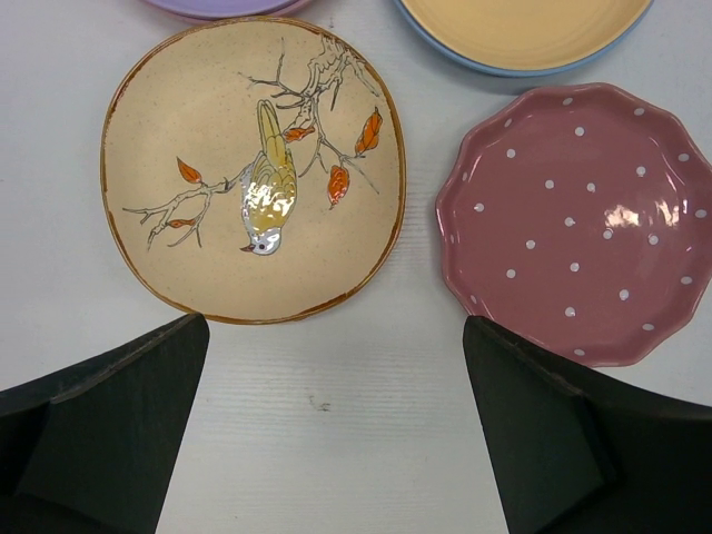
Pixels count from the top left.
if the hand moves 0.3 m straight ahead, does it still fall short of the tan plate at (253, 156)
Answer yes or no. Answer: No.
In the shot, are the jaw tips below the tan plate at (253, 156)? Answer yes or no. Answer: Yes.
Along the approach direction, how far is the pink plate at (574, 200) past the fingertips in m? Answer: Approx. 0.151 m.
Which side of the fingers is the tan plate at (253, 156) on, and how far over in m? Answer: Left 0.061 m.
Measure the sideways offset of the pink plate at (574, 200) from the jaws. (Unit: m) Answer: Right 0.161 m.
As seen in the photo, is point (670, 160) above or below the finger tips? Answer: Above.
